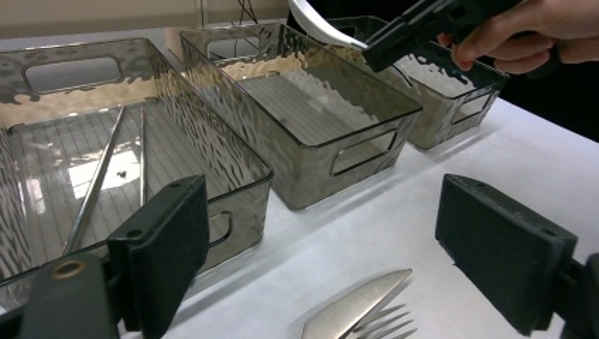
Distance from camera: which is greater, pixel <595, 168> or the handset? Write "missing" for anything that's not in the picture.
missing

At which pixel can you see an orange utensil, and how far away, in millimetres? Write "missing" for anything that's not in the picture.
missing

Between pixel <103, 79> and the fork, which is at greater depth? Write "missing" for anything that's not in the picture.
Pixel <103, 79>

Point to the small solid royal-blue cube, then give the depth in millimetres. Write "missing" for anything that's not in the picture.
missing

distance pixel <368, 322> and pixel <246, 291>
89 millimeters

